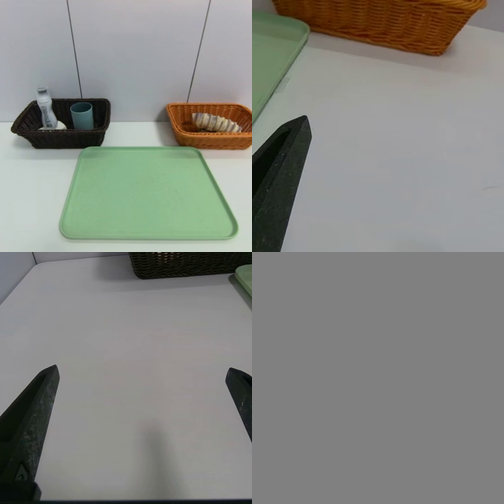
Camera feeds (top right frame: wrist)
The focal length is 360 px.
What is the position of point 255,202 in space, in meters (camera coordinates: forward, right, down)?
(0.084, -0.028, 0.018)

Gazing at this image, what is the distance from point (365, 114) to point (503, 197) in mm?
148

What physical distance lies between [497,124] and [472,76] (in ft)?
0.34

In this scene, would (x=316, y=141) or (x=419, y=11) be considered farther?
(x=419, y=11)

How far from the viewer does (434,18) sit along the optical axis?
430 millimetres

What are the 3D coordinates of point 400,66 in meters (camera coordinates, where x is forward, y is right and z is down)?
(0.442, 0.030, -0.073)

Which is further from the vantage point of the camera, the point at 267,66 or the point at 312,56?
the point at 312,56

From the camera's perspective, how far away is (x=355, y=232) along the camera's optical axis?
0.768 feet

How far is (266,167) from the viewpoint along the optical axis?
98 mm

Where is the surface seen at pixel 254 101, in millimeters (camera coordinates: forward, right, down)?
(333, -110, -21)

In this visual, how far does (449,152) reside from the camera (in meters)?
0.32

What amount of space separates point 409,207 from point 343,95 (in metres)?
0.15

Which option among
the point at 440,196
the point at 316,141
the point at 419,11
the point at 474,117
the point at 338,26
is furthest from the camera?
the point at 338,26

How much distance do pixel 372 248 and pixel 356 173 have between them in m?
0.07

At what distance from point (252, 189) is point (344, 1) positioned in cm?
38.0

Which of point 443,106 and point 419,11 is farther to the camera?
point 419,11

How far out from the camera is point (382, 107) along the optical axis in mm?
361

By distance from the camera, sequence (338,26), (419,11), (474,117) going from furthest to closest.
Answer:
1. (338,26)
2. (419,11)
3. (474,117)

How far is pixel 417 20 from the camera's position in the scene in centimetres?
43.8

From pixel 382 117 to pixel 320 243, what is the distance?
153mm

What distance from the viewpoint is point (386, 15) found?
44.0 cm

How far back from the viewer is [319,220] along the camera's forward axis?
0.24 metres

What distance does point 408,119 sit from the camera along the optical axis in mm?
351
